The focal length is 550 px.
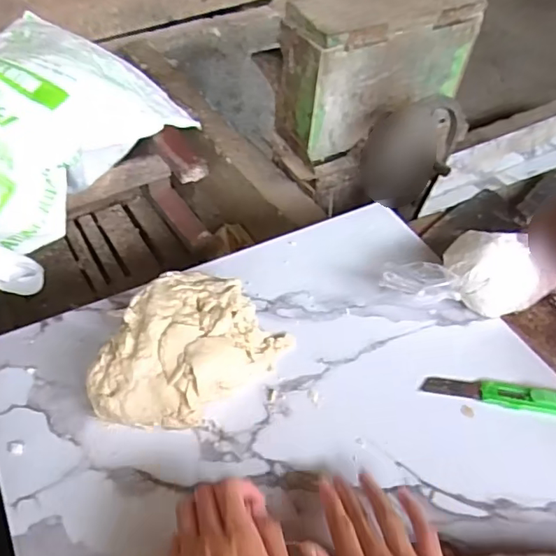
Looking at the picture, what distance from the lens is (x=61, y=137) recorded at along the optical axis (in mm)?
888

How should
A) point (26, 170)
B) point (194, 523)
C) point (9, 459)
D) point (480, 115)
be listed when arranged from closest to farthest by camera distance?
point (194, 523) < point (9, 459) < point (26, 170) < point (480, 115)

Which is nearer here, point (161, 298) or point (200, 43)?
point (161, 298)

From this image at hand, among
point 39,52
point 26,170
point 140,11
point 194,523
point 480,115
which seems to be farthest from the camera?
point 480,115

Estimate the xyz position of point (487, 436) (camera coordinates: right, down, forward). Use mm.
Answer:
(184, 140, 486)

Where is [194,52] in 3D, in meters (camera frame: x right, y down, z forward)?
(-0.234, -0.625, 1.534)

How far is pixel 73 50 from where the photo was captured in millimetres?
984

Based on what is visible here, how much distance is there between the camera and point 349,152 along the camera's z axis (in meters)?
1.051

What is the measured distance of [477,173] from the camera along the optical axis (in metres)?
2.050

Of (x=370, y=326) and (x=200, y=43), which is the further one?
(x=200, y=43)

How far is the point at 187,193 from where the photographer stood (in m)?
1.288

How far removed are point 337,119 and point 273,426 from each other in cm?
66.2

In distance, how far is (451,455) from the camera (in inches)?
18.62

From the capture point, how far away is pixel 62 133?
35.01 inches

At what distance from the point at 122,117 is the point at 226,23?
811mm

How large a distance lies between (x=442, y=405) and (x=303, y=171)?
0.611m

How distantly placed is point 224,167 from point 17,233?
45.2 centimetres

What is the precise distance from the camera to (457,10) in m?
0.957

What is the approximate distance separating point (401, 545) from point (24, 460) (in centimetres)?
31.1

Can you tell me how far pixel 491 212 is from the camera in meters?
0.693

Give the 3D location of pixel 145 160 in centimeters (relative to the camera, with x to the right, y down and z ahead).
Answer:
(-26.7, -23.5, 109.4)

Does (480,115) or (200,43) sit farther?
(480,115)

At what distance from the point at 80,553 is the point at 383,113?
2.954 feet
